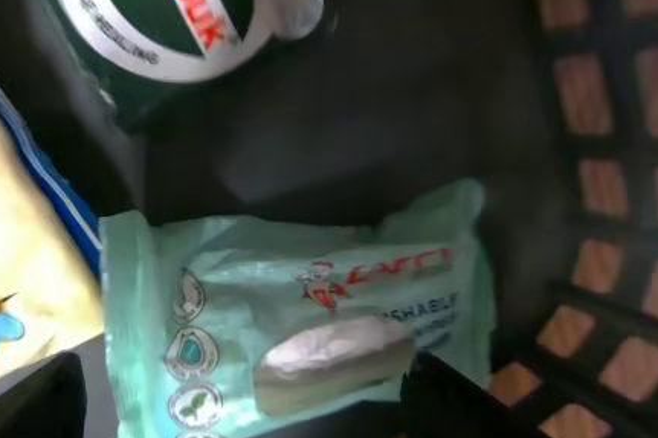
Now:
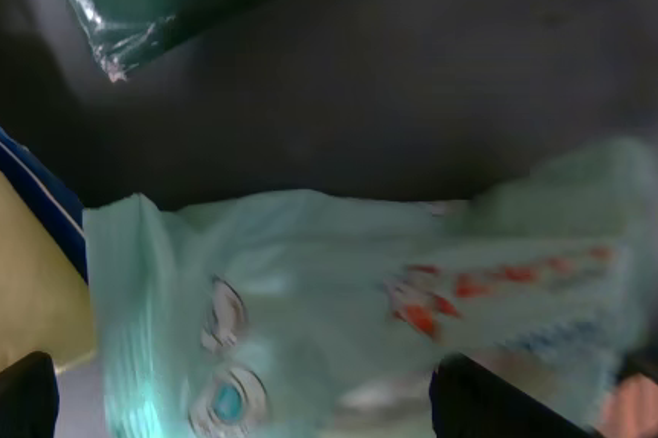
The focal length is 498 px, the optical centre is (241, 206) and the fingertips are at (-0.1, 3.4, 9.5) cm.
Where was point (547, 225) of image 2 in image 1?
[409, 236]
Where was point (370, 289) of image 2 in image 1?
[289, 278]
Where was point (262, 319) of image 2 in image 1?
[215, 297]
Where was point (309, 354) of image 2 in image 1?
[247, 321]
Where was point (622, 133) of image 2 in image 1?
[466, 176]
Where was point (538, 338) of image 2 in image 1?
[406, 312]
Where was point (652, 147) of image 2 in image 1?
[485, 186]
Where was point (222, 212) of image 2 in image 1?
[190, 228]
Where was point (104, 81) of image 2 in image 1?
[114, 142]
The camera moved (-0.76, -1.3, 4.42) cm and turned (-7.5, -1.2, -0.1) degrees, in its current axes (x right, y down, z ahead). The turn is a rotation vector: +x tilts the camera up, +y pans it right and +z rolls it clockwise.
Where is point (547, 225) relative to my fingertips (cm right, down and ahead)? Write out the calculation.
In image 1: (409, 236)
Lens distortion: small
Corrected for the turn = (409, 236) rotated by (7.5, 1.2, 0.1) degrees = (421, 171)
Shift in x = 421 − 547 = -126 px
Pixels from centre = 421 − 241 = 180 px
Depth = (focal length × move right − pixels from centre × move ahead) ÷ shift = (498 × (-0.76) − 180 × 4.42) ÷ (-126) = (-378.48 − 795.6) ÷ (-126) = -1174.08 ÷ (-126) = 9.3 cm
Right of the camera = (x − centre x) × depth ÷ focal length = (547 − 241) × 9.3 ÷ 498 = 5.7 cm
Down from the camera = (y − centre y) × depth ÷ focal length = (225 − 206) × 9.3 ÷ 498 = 0.4 cm
From the fingertips = (right, down, depth) − fingertips = (5.7, 0.4, 9.3) − (-0.1, 3.4, 9.5) = (5.8, -3.0, -0.2) cm
Between the fingers? no
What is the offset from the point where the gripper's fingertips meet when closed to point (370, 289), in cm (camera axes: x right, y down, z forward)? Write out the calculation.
In image 1: (289, 278)
Lens distortion: small
Corrected for the turn = (289, 278) rotated by (7.5, 1.2, 0.1) degrees = (299, 212)
Shift in y = 212 − 289 = -77 px
Pixels from centre = 212 − 206 = 6 px
Depth = (focal length × move down − pixels from centre × move ahead) ÷ shift = (498 × (-1.3) − 6 × 4.42) ÷ (-77) = (-647.4 − 26.52) ÷ (-77) = -673.92 ÷ (-77) = 8.8 cm
Right of the camera = (x − centre x) × depth ÷ focal length = (370 − 241) × 8.8 ÷ 498 = 2.3 cm
Down from the camera = (y − centre y) × depth ÷ focal length = (289 − 206) × 8.8 ÷ 498 = 1.5 cm
From the fingertips = (right, down, depth) − fingertips = (2.3, 1.5, 8.8) − (-0.1, 3.4, 9.5) = (2.4, -1.9, -0.7) cm
Between the fingers? no
